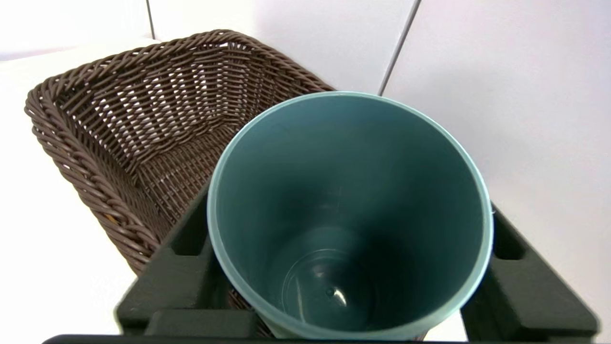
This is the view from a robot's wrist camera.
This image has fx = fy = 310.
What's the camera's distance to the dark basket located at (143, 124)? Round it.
29 cm
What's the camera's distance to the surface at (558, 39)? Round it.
16 cm
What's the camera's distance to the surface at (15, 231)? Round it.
25 cm
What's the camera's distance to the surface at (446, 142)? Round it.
8 cm
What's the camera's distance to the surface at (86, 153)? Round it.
19 cm
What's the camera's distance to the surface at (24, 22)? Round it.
38 cm
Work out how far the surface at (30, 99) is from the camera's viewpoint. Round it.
21 cm
